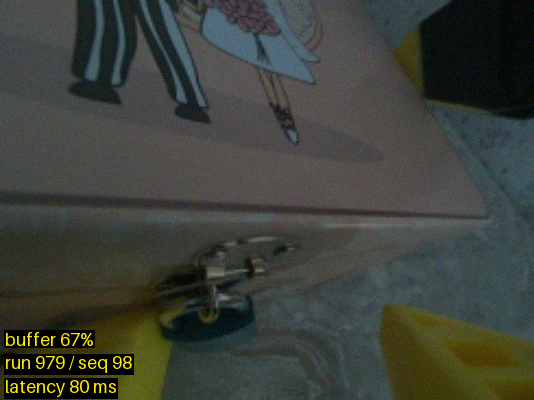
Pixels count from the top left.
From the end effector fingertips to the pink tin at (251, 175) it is 5.0 cm.
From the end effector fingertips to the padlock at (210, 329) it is 1.9 cm.
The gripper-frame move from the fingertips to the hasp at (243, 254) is 0.7 cm to the left, 3.1 cm up and 1.0 cm back.
